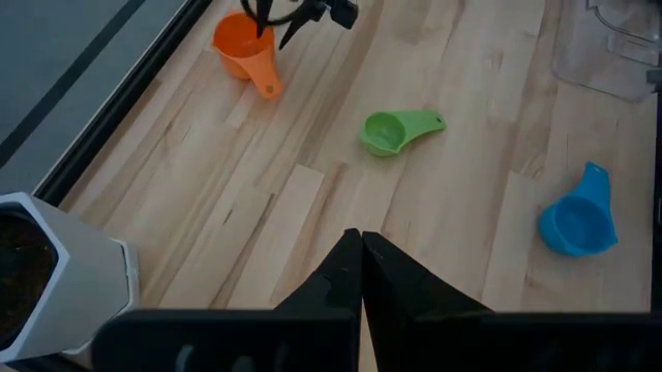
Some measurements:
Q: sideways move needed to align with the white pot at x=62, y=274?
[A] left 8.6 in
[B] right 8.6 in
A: A
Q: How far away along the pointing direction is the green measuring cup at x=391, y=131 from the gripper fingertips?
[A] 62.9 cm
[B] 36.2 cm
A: B
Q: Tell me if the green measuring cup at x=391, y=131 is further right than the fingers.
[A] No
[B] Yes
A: B
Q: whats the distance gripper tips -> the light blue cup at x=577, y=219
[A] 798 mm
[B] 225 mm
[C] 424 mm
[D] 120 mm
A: C
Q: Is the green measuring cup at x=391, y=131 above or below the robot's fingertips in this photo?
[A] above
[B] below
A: A
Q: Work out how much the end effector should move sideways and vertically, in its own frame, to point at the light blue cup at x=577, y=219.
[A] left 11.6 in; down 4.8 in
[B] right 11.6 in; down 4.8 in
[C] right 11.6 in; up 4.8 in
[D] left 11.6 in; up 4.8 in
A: B
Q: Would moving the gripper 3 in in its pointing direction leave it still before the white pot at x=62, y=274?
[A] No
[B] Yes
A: B
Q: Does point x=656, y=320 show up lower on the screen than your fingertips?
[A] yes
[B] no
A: A
